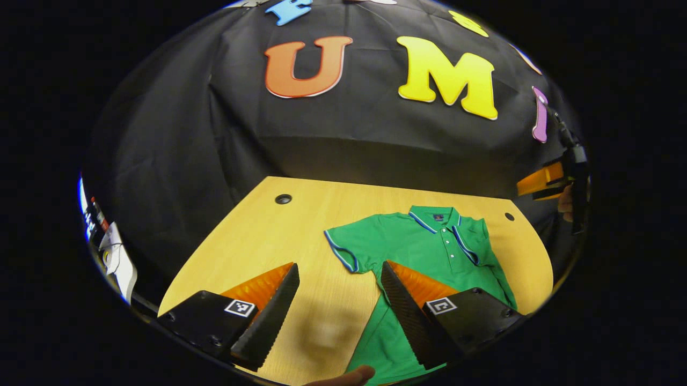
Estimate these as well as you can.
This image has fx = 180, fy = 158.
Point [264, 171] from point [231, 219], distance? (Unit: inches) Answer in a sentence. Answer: The real-world distance between point [264, 171] and point [231, 219] is approximately 11.4 inches.
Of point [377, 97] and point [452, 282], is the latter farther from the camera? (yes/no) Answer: no
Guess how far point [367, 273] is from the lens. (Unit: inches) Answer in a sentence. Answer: The distance between the lens and point [367, 273] is 10.9 inches.
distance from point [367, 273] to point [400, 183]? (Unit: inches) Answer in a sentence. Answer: Point [367, 273] and point [400, 183] are 14.6 inches apart.
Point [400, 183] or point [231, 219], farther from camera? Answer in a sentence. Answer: Of point [400, 183] and point [231, 219], the more distant from the viewpoint is point [400, 183].
